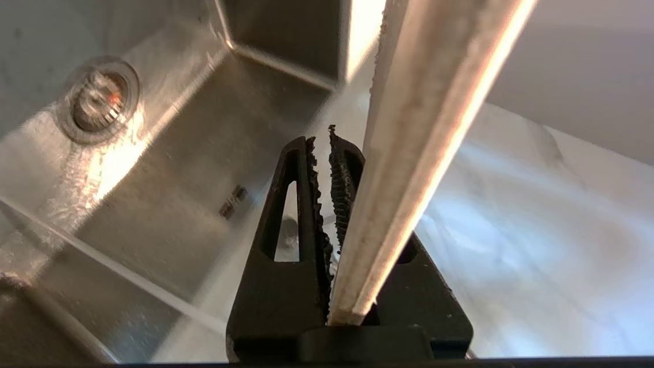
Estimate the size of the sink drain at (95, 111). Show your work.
Real size ≈ 11.5 cm
Edge pixels: (85, 143), (113, 57)
Size in the image = √((113 - 85)² + (143 - 57)²) = 90 px
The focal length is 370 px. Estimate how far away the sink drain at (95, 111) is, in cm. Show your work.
Distance = focal length × real size / size in the image = 370 × 11.5 / 90 = 47.3 cm
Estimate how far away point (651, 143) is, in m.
0.58
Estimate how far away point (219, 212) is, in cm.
51.4
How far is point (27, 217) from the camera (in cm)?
43.7
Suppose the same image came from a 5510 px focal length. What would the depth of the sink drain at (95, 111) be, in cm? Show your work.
Distance = focal length × real size / size in the image = 5510 × 11.5 / 90 = 704.1 cm
